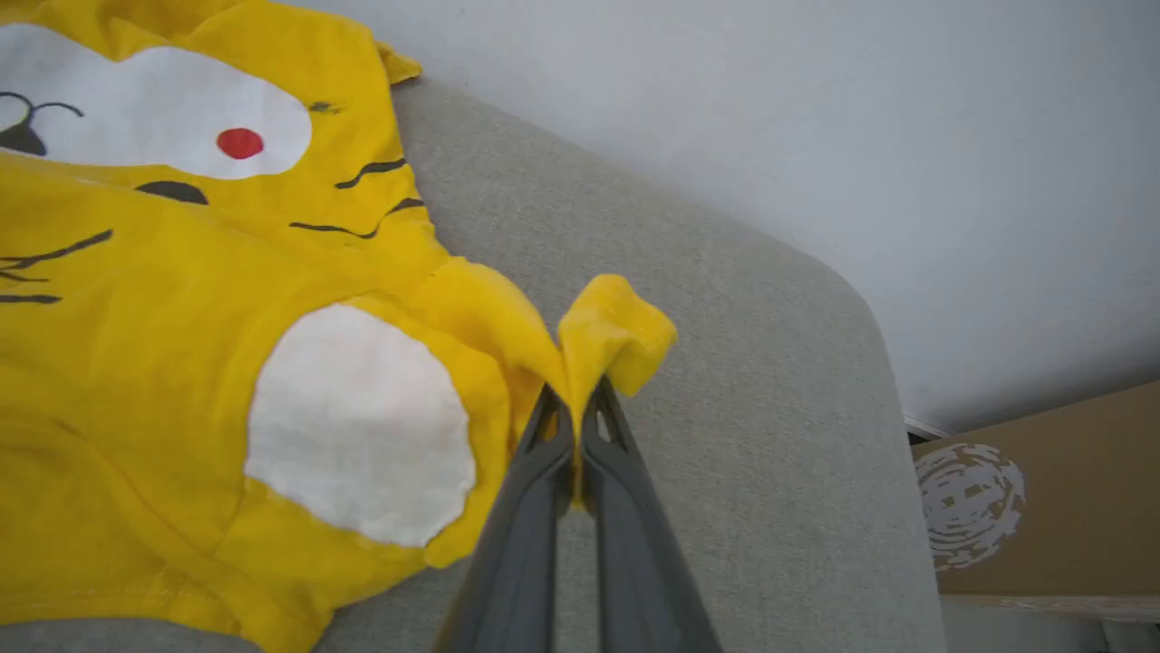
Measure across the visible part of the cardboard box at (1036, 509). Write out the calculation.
True size ~ 26.6 cm
Edge pixels: (1036, 414), (1036, 609)
Apparent size = 609 - 414 = 195 px
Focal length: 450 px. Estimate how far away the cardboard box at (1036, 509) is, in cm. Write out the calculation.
Depth = focal length * true size / apparent size = 450 * 26.6 / 195 = 61.4 cm
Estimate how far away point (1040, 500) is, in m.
0.586
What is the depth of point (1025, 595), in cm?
56.5
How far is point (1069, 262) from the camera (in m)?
0.458
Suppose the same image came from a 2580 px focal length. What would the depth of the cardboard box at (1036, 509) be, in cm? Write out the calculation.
Depth = focal length * true size / apparent size = 2580 * 26.6 / 195 = 351.9 cm
